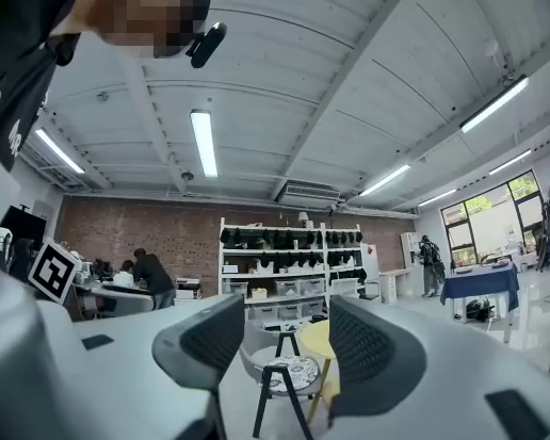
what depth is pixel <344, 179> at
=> 3.38m
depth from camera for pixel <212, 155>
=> 1.97m
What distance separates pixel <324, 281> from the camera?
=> 2.98m
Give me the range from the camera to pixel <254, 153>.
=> 2.58m
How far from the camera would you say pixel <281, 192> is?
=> 3.57m
